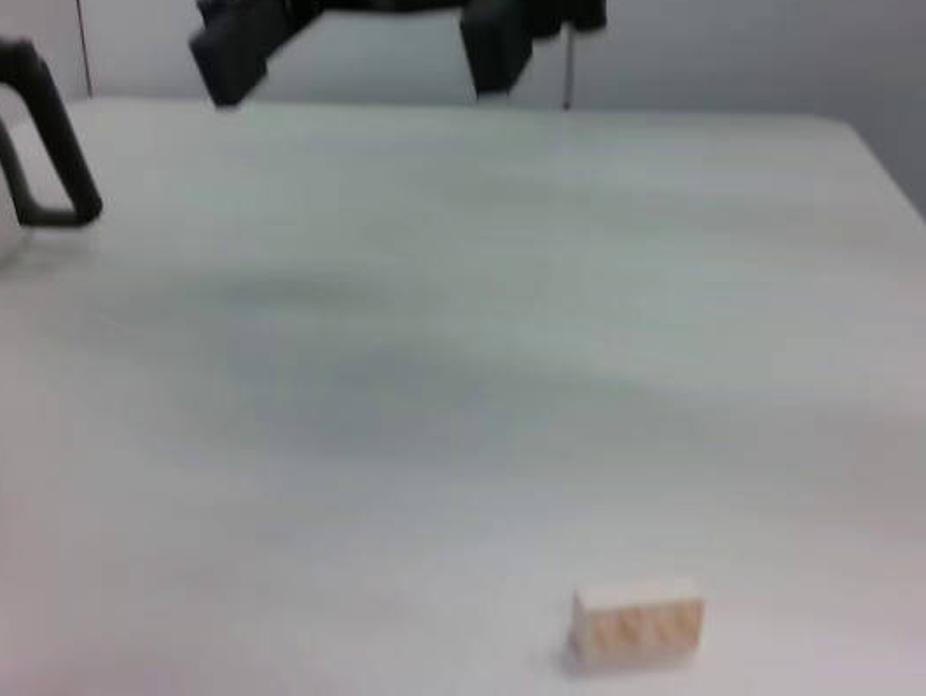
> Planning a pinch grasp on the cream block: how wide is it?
~0.018 m
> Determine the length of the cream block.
~0.032 m
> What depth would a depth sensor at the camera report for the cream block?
~0.269 m
